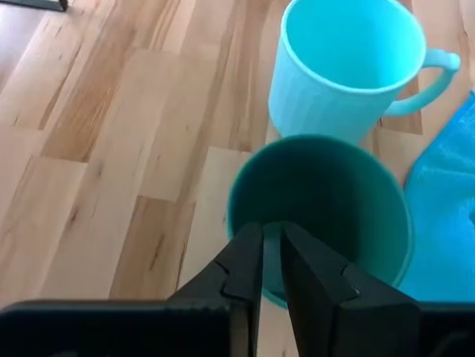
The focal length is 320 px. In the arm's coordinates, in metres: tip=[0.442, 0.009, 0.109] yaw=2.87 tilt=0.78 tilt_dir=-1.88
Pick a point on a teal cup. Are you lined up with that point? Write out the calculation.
Teal cup: at (314, 182)
Spot straight below the gripper: (255, 283)
Gap right in the image ≈ 0.024 m
Gap up in the image ≈ 0.037 m
Image right, in the arm's axes = (cos(yaw), sin(yaw)) = (cos(2.87), sin(2.87)) = (-0.963, 0.268)
Image up, in the arm's axes = (-sin(yaw), cos(yaw)) = (-0.268, -0.963)
Move = gap right · image right + gap up · image up = 0.024 · (-0.963, 0.268) + 0.037 · (-0.268, -0.963) = (-0.033, -0.029) m
Goal = tip + move = (0.442, 0.009) + (-0.033, -0.029) = (0.409, -0.020) m
Length of the move = √((-0.033)² + (-0.029)²) = 0.044 m
Lined up (within 0.02 m)? 0.044 ≥ 0.02, so no
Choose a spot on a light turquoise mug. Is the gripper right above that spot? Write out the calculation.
Light turquoise mug: at (353, 53)
Spot straight below the gripper: (255, 283)
Gap right in the image ≈ 0.068 m
Gap up in the image ≈ 0.149 m
Image right, in the arm's axes = (cos(yaw), sin(yaw)) = (cos(2.87), sin(2.87)) = (-0.963, 0.268)
Image up, in the arm's axes = (-sin(yaw), cos(yaw)) = (-0.268, -0.963)
Move = gap right · image right + gap up · image up = 0.068 · (-0.963, 0.268) + 0.149 · (-0.268, -0.963) = (-0.105, -0.125) m
Goal = tip + move = (0.442, 0.009) + (-0.105, -0.125) = (0.337, -0.116) m
Length of the move = √((-0.105)² + (-0.125)²) = 0.163 m
Lined up (within 0.02 m)? 0.163 ≥ 0.02, so no
